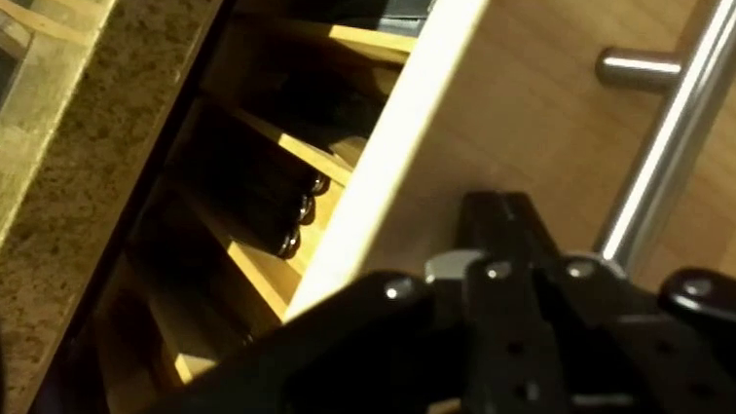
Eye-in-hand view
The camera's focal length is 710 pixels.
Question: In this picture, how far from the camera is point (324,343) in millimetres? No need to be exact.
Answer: 106 mm.

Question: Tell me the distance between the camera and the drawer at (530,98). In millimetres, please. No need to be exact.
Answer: 179 mm.

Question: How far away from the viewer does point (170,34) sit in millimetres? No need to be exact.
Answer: 313 mm.

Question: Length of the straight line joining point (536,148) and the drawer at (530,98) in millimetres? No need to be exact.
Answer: 13 mm.

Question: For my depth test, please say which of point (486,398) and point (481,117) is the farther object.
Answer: Point (481,117).

